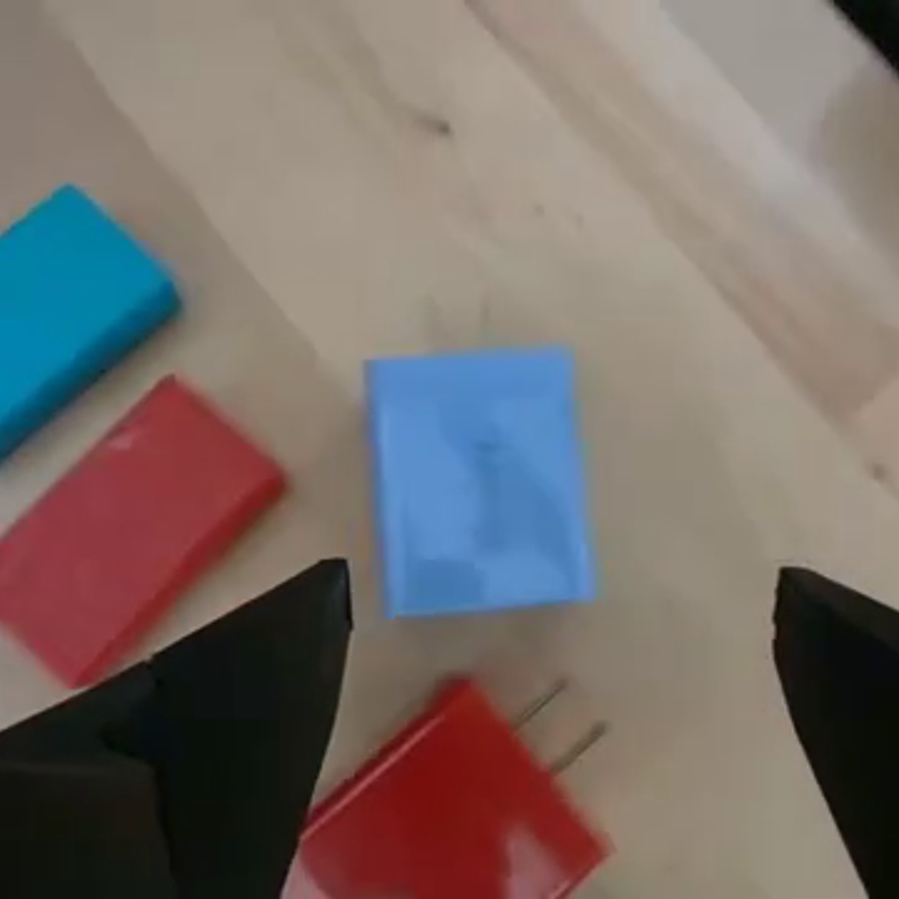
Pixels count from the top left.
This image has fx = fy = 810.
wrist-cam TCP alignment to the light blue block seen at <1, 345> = 11.7 cm left / 1.8 cm up
